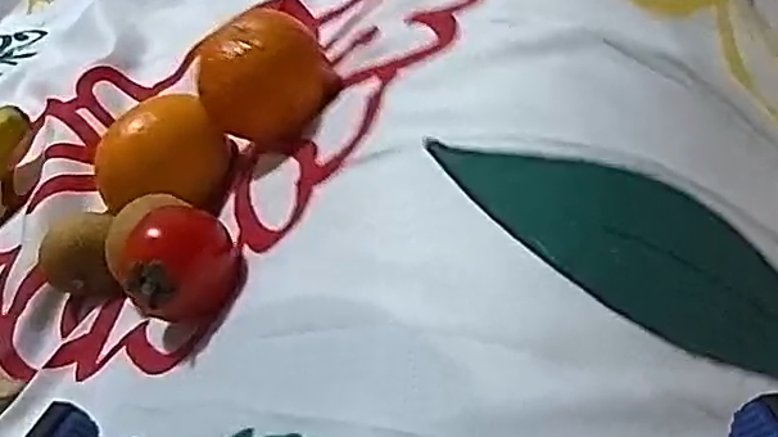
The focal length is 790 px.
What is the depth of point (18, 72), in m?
0.324
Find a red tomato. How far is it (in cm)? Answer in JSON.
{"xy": [179, 264], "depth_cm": 18.2}
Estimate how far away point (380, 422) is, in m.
0.125
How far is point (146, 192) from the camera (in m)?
0.227
